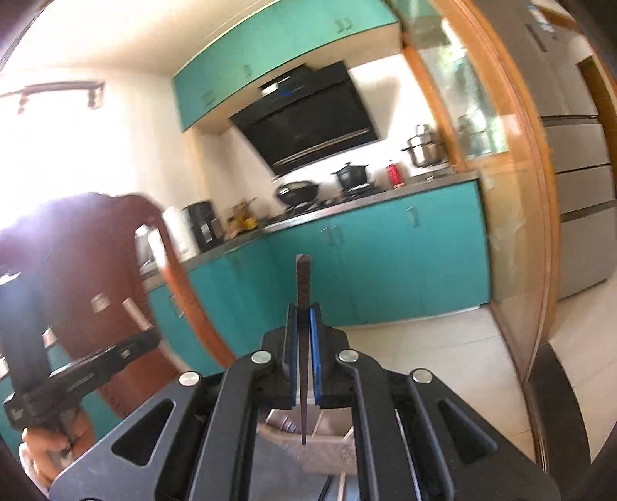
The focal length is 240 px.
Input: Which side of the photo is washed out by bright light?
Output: The left side is washed out by bright light.
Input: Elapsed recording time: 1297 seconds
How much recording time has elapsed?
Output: The elapsed recording time is 1297 seconds.
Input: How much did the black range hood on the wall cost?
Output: Can't tell from the photo.
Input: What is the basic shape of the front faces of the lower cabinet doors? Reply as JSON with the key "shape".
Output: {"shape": "rectangular"}
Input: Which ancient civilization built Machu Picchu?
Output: Machu Picchu was built by the Inca.
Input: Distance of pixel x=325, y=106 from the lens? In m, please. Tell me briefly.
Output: 1.35 m from the camera.
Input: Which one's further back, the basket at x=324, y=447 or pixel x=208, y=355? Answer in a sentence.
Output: The farther one is pixel x=208, y=355.
